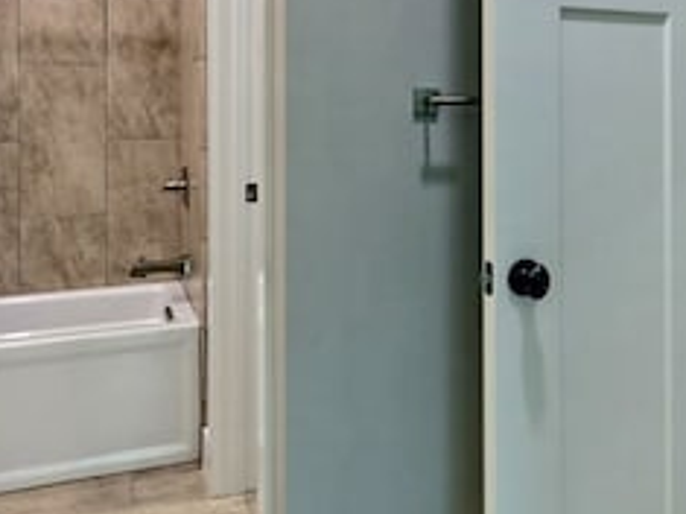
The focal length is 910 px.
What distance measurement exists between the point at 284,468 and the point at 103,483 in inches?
66.5

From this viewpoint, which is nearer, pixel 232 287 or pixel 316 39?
pixel 316 39

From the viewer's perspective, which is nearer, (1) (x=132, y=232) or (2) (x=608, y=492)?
(2) (x=608, y=492)

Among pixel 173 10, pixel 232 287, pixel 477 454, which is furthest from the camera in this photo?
pixel 173 10

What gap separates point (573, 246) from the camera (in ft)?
5.11

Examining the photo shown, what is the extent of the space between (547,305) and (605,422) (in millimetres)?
262

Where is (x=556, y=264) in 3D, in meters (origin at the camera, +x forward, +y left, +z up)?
(1.54, -0.37, -0.01)

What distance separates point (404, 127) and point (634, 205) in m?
0.46

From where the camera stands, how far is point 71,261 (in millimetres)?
3910

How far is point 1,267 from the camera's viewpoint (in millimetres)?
3851

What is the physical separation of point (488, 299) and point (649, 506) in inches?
21.1

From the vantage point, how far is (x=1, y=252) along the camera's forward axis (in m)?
3.84

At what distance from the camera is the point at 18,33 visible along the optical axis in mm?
3739

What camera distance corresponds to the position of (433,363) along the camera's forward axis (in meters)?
1.82

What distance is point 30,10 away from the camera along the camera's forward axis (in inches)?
147

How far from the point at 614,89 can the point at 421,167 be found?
0.41 metres

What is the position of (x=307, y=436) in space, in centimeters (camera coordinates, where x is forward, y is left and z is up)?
(178, 5, -32)

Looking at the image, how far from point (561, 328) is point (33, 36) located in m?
2.85

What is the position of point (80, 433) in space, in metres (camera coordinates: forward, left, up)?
(3.35, 0.82, -0.56)

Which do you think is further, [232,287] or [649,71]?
[232,287]

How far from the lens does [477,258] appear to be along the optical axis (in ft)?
5.95

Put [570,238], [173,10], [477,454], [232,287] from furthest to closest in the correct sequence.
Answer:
1. [173,10]
2. [232,287]
3. [477,454]
4. [570,238]

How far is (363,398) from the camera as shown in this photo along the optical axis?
5.88 feet
